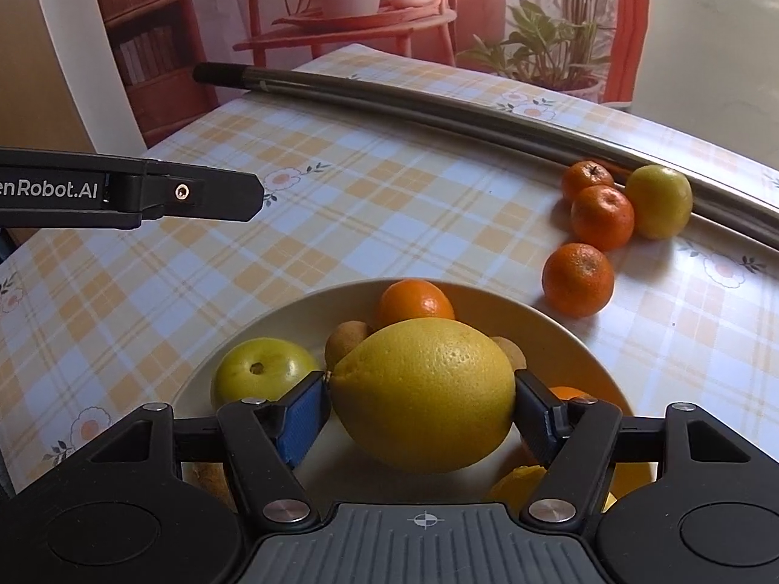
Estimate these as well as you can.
Query: A pointer held at the bigger yellow-green fruit @ column 422, row 394 should indicate the green-yellow fruit @ column 660, row 195. Which way in the image does it aim horizontally, right or left?
Result: right
Query: Which way would a fan aimed from the green-yellow fruit @ column 660, row 195 at the bigger yellow-green fruit @ column 422, row 394 push the air, right or left as seen by the camera?
Result: left
Query: In a NumPy image array indexed as img[row, col] with row 0 at the top, is the row index of the bigger yellow-green fruit @ column 422, row 394 smaller than that of the green-yellow fruit @ column 660, row 195?
Result: no
